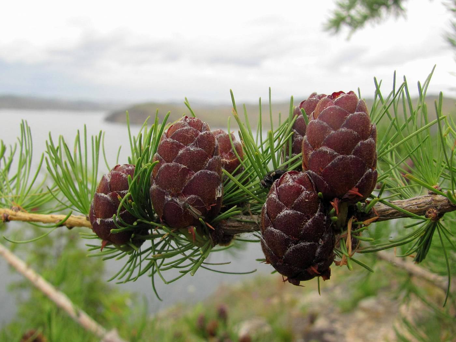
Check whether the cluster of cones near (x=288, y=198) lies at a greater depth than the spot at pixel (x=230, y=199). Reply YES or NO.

NO

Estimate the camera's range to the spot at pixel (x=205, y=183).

around 9.5 cm

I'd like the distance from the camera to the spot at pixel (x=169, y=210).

around 9.6 cm

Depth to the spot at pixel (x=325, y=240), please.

around 8.8 cm

